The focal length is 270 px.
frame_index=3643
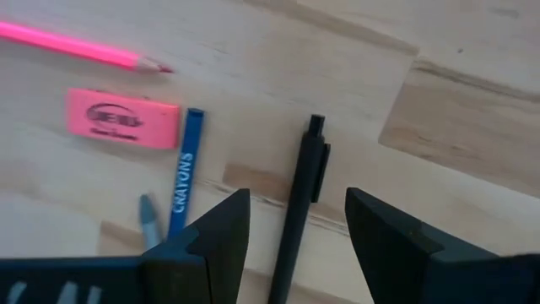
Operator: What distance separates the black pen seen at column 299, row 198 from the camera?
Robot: Approximately 13 centimeters
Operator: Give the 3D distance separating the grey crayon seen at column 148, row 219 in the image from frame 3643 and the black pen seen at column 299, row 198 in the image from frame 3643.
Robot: Approximately 8 centimeters
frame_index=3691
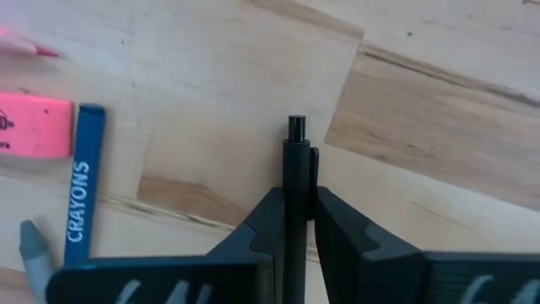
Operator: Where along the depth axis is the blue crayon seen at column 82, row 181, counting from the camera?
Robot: Approximately 10 centimeters
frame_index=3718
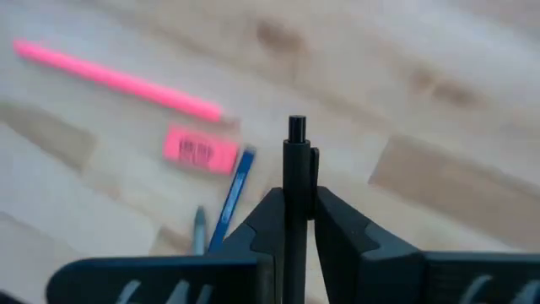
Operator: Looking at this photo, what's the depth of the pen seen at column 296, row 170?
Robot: Approximately 10 centimeters
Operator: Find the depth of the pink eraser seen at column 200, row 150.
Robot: Approximately 19 centimeters
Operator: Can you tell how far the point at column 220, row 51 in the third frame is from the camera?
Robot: Approximately 19 centimeters
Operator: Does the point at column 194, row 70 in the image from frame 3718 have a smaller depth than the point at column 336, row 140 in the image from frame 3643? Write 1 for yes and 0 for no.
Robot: 0
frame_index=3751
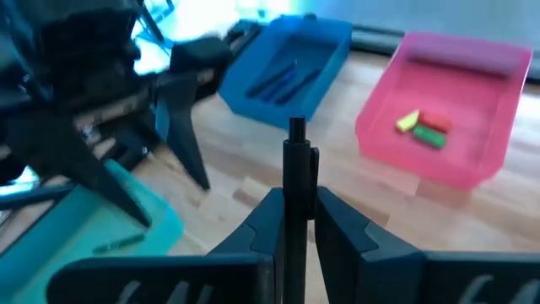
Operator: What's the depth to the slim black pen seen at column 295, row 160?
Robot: Approximately 10 centimeters
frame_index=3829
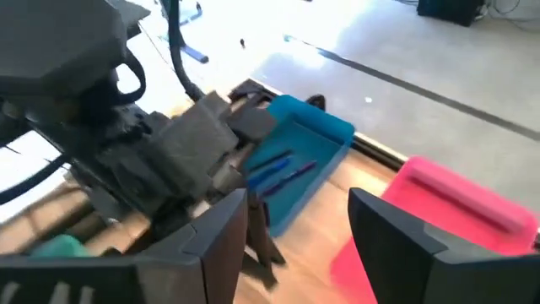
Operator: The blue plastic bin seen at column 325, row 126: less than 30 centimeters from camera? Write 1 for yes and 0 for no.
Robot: 0
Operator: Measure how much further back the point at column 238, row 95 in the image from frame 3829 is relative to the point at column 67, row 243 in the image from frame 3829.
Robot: Approximately 25 centimeters
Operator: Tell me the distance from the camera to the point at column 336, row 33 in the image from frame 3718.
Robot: Approximately 19 centimeters
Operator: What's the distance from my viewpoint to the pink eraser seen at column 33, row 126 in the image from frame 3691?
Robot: Approximately 9 centimeters
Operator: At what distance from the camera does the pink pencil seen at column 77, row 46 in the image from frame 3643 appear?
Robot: Approximately 12 centimeters
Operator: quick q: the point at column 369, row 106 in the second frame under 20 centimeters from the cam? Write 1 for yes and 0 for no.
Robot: 1
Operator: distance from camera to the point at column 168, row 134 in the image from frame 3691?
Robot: Approximately 10 centimeters
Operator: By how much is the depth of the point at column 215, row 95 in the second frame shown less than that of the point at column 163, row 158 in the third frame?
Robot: 10 centimeters
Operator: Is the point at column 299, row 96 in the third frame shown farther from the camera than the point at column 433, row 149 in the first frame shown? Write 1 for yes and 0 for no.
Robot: 1
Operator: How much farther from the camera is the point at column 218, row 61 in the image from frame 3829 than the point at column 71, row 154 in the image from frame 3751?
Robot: 232 centimeters
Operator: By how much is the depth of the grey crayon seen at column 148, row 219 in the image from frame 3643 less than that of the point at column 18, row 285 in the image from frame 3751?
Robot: 29 centimeters
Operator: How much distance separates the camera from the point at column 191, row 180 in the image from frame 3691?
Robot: Approximately 10 centimeters
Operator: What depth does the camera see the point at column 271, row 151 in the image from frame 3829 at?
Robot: Approximately 59 centimeters
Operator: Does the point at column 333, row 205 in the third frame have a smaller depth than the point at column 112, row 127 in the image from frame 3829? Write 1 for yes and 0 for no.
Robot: 1
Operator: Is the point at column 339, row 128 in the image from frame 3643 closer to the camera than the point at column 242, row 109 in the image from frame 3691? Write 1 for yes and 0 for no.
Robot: 0
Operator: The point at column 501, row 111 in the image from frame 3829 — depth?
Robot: Approximately 176 centimeters
